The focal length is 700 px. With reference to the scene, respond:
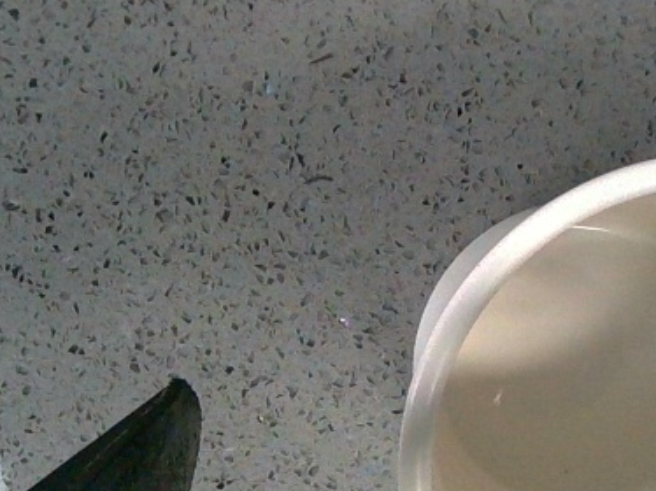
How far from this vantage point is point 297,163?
0.183 metres

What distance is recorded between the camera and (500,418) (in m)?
0.178

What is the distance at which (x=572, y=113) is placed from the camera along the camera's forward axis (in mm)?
177

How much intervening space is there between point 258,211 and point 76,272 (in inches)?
1.97

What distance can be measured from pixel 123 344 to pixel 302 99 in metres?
0.079

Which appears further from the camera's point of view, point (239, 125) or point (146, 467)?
point (239, 125)

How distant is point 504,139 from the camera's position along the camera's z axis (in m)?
0.178

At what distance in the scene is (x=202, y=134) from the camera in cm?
18.5

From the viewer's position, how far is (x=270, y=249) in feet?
0.604

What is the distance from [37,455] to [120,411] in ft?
0.081

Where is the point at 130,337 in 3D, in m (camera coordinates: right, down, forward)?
(-0.051, 0.024, 0.189)

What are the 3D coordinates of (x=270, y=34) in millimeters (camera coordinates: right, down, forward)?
(-14, -54, 183)

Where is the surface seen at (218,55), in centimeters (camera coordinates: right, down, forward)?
(-2.8, -4.9, 18.5)

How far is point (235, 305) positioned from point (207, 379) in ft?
0.068

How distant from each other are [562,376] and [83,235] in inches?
5.10

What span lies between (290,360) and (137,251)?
0.048 metres

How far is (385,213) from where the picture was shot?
181 millimetres

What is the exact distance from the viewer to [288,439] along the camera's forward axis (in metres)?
0.185

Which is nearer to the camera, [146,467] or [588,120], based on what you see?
[146,467]

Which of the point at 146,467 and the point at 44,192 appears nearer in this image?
the point at 146,467

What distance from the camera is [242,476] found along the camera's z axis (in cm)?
18.6
